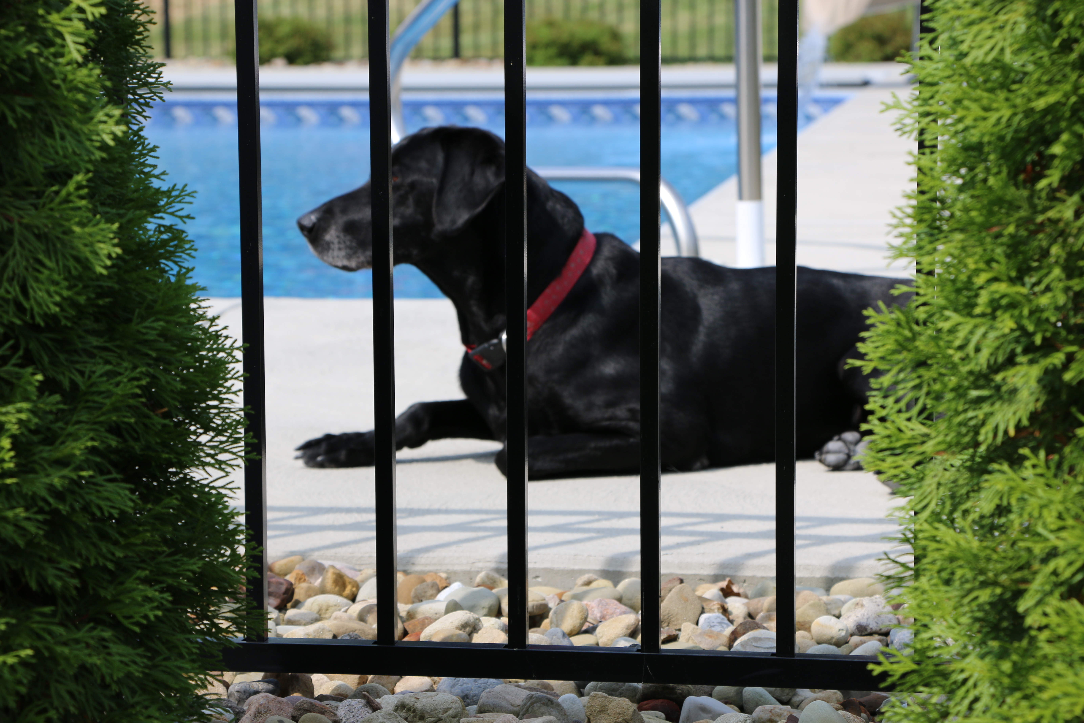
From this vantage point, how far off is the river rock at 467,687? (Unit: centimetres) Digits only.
135.1

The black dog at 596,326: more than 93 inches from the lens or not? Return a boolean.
false

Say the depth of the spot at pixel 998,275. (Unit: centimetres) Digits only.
106.8

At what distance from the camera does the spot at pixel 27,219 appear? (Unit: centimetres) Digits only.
107.9

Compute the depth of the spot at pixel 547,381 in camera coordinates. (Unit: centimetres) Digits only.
185.1

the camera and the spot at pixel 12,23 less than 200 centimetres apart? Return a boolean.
true

